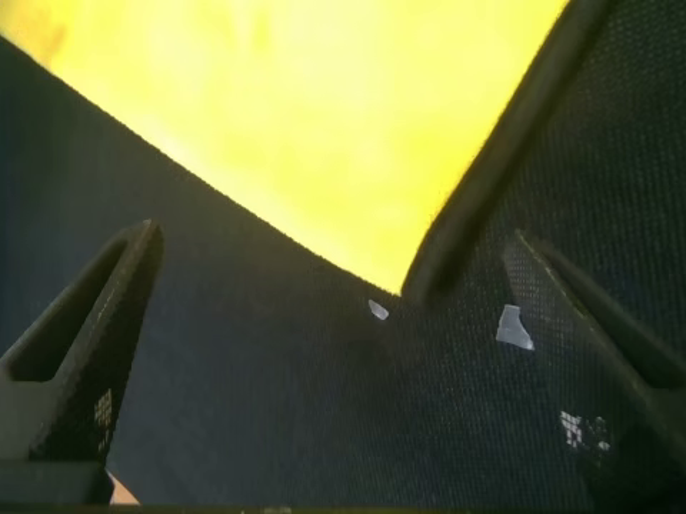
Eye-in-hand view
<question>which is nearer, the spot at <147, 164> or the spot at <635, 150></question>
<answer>The spot at <635, 150>.</answer>
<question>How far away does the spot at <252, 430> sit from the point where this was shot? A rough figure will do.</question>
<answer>21 centimetres.</answer>
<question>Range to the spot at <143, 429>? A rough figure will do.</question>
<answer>25 centimetres.</answer>
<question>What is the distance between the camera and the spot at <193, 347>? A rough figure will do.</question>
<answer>22 centimetres.</answer>
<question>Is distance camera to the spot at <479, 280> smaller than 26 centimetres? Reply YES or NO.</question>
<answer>YES.</answer>
